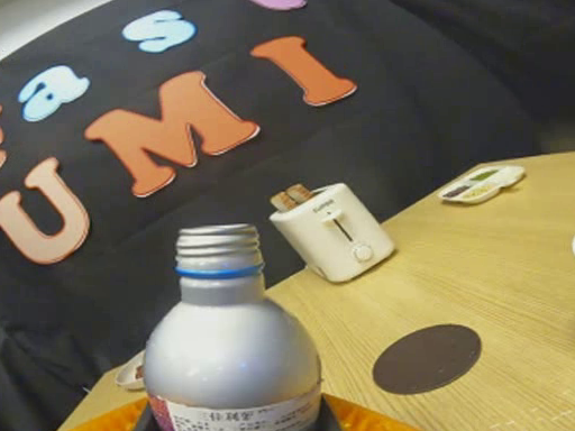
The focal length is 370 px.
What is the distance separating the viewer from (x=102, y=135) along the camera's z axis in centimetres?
71.0

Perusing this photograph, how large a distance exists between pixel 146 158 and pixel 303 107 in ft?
1.153

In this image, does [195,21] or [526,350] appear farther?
[195,21]

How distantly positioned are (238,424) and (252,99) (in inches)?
29.27

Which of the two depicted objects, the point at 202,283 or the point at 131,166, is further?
the point at 131,166

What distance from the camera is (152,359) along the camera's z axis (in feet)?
0.333

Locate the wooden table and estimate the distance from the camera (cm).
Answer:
(510,382), 17.6 cm

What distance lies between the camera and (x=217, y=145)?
0.741 m

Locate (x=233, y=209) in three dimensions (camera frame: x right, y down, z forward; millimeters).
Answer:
(-111, -16, 752)

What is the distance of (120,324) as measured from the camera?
0.736 m

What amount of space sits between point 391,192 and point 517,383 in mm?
635

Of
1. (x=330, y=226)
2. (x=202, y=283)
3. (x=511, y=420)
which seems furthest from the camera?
(x=330, y=226)

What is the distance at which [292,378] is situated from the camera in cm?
9.9

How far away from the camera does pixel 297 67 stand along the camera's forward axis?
747 mm

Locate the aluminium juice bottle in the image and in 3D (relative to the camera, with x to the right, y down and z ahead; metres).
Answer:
(233,376), at (-0.014, 0.051, 0.093)

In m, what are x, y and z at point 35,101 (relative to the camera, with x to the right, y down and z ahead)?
(-0.566, -0.342, 0.684)

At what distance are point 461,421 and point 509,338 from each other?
84mm

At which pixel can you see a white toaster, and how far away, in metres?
(336, 230), 0.486 metres

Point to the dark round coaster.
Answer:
[427, 358]

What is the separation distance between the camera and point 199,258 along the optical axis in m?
0.105

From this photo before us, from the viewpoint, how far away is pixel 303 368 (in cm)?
10.4
